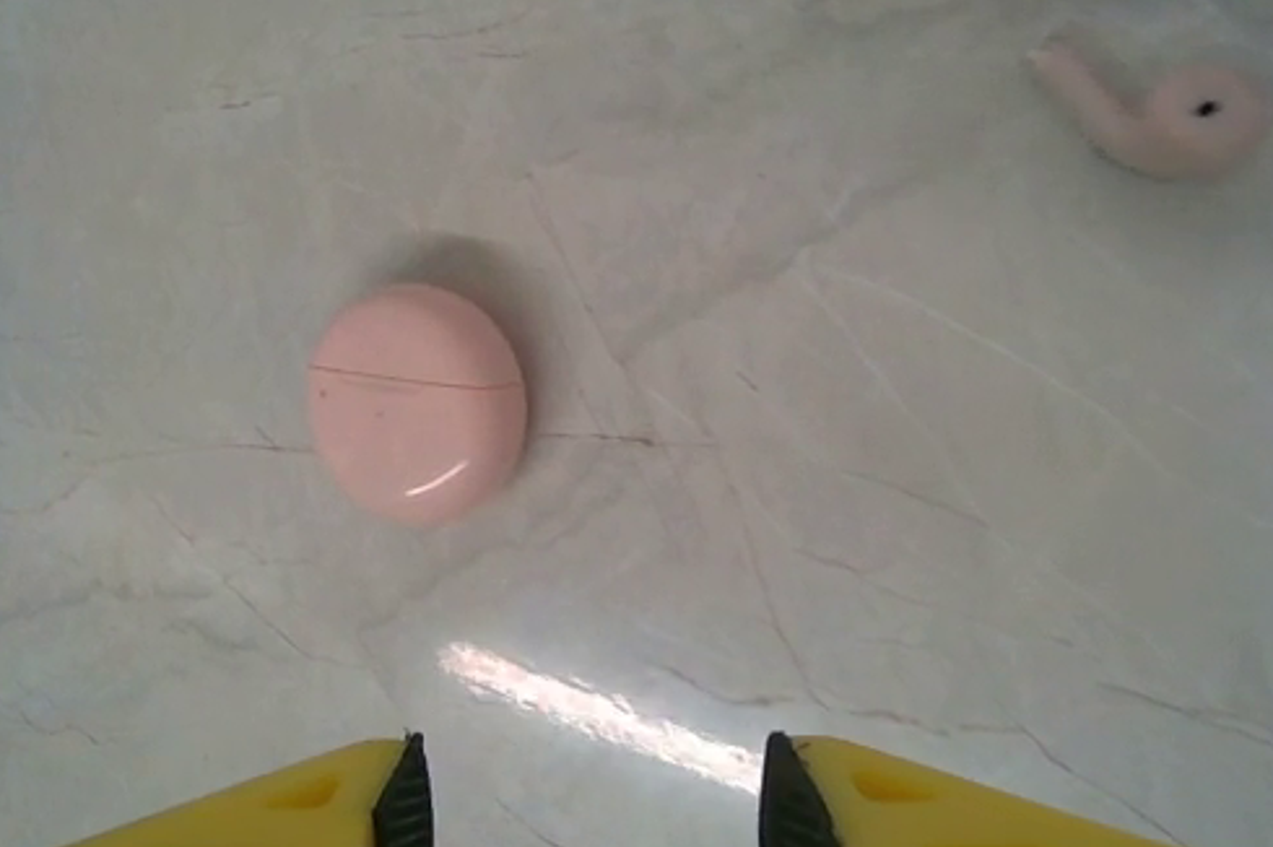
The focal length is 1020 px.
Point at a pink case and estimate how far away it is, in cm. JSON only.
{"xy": [419, 401], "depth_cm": 19.6}
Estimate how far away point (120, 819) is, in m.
0.28
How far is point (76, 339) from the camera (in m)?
0.27
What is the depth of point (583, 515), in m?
0.21
